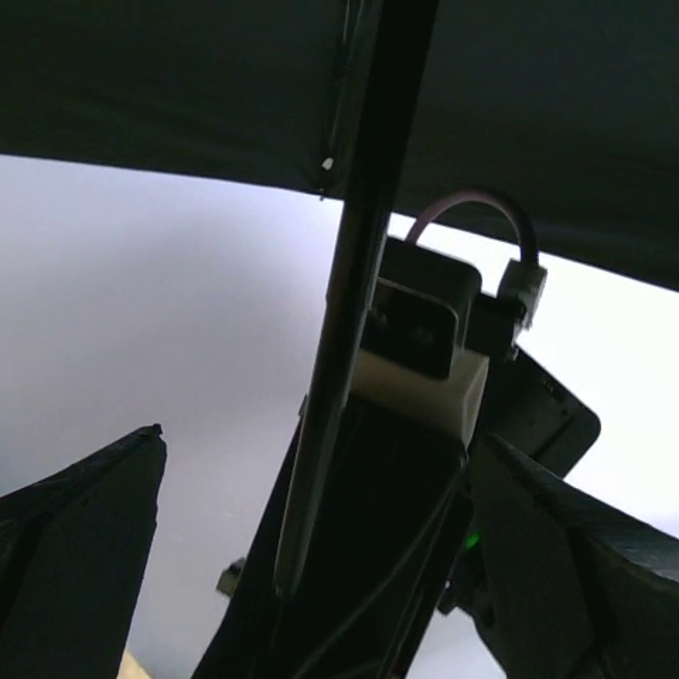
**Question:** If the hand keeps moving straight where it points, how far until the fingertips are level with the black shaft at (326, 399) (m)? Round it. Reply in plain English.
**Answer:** Looking down the gripper's axis, the fingertips are behind the black shaft at (326, 399) by 0.01 meters.

